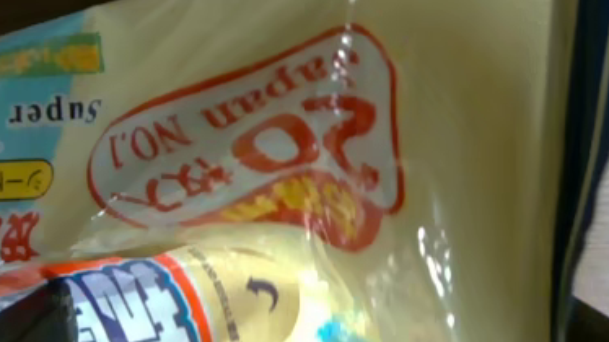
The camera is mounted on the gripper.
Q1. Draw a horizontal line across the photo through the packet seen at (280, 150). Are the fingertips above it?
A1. No.

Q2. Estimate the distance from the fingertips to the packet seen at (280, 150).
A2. The packet seen at (280, 150) is 33 mm away.

